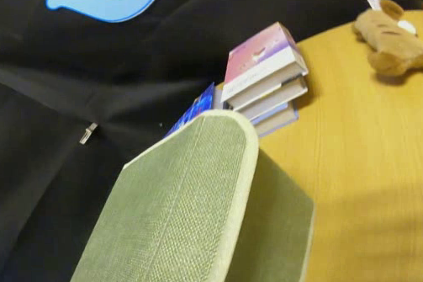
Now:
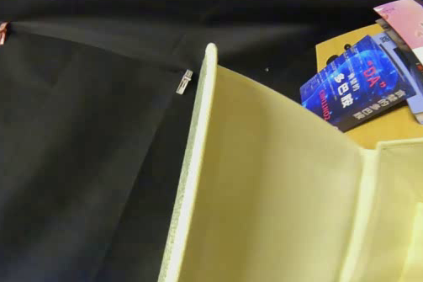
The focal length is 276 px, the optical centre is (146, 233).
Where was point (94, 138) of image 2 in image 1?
[6, 172]
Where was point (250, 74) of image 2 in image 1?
[146, 128]
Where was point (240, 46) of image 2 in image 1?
[138, 104]
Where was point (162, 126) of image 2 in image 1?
[61, 168]
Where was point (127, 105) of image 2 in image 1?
[37, 148]
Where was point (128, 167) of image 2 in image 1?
[27, 198]
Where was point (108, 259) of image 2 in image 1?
[1, 273]
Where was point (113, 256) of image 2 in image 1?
[5, 270]
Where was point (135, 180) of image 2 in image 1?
[31, 210]
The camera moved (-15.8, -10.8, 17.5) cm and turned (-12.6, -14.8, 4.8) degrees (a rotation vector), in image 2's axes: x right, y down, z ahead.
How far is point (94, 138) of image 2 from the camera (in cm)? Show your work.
In image 1: (6, 172)
Lens distortion: too large to triangulate
Estimated depth ≈ 81.0 cm
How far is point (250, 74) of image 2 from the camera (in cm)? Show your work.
In image 1: (146, 128)
Lens distortion: too large to triangulate
Estimated depth ≈ 75.4 cm
